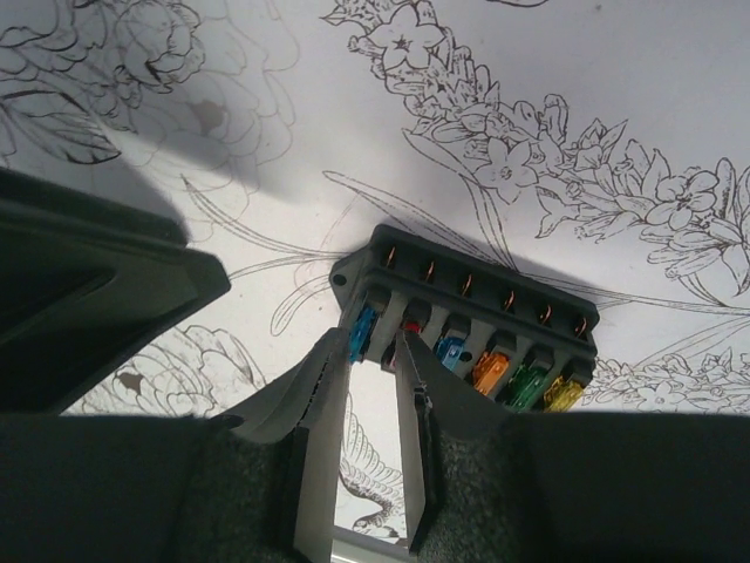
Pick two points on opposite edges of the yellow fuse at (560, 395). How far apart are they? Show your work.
True size ~ 1.0 cm
Edges: (550, 387), (572, 405)
Size in the image = sqrt((572 - 550)**2 + (405 - 387)**2) = 28 px
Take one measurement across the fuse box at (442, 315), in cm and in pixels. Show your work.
True size ~ 10.5 cm
Edges: (330, 282), (593, 360)
Size in the image = sqrt((593 - 330)**2 + (360 - 282)**2) = 274 px
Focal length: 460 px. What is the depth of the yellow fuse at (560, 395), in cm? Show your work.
Depth = focal length * true size / size in the image = 460 * 1.0 / 28 = 16.4 cm
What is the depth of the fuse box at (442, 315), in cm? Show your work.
Depth = focal length * true size / size in the image = 460 * 10.5 / 274 = 17.6 cm
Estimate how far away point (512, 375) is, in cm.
17.6
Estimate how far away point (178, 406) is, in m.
0.250
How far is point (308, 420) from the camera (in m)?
0.076
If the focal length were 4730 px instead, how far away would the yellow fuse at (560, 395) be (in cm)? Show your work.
Depth = focal length * true size / size in the image = 4730 * 1.0 / 28 = 168.9 cm
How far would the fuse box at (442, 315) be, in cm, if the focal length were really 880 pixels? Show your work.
Depth = focal length * true size / size in the image = 880 * 10.5 / 274 = 33.7 cm
